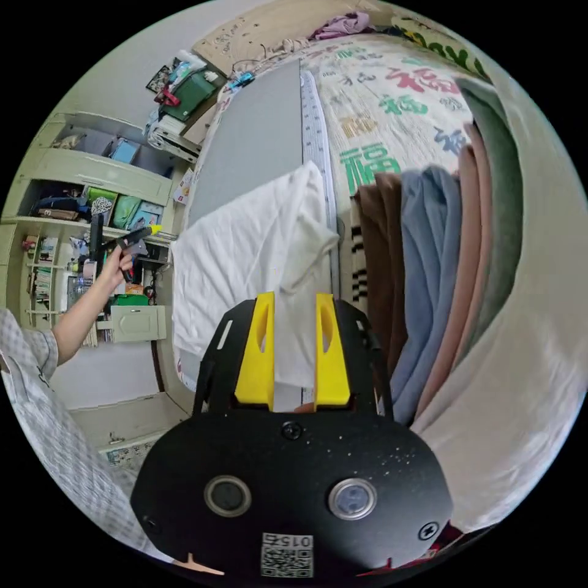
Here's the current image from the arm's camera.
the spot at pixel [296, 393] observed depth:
10 inches.
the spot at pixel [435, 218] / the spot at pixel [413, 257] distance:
2 inches.
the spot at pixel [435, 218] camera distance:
4 inches.
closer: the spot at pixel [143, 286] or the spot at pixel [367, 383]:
The spot at pixel [367, 383].
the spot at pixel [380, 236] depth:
7 inches.
